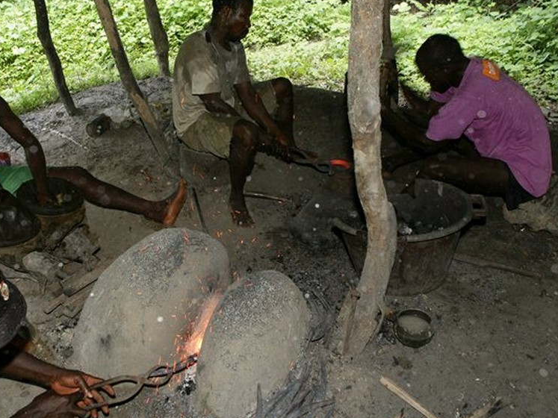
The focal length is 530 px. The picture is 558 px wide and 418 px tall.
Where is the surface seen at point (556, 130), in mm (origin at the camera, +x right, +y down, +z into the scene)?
(2623, -745, 5230)

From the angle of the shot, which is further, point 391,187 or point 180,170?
point 180,170

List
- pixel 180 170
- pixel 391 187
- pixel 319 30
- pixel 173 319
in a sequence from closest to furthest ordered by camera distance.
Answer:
pixel 173 319
pixel 391 187
pixel 180 170
pixel 319 30

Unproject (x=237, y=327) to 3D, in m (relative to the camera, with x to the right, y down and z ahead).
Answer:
(-0.23, 0.64, 2.87)

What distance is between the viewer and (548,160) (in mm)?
4101

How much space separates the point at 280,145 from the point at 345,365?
2.11 m

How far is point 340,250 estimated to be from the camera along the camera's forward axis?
14.1ft

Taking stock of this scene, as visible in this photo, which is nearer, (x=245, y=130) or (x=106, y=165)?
(x=245, y=130)

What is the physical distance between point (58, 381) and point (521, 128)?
3558 millimetres

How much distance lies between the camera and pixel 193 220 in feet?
15.7

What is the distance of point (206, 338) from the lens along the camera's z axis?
296 cm

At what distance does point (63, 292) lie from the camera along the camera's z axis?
3.84 m

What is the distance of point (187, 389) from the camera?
3054 mm

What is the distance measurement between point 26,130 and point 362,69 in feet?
10.2

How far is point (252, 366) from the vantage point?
2827mm

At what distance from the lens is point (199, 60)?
14.9ft

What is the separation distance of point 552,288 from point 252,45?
664 centimetres

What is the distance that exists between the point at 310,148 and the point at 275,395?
333 cm

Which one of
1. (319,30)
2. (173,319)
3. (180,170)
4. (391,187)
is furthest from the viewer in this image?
(319,30)

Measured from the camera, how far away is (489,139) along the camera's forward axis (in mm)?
4188

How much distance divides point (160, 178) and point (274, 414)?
319 centimetres

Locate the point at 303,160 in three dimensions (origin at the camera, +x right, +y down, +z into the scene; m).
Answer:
(0.21, -0.42, 4.65)
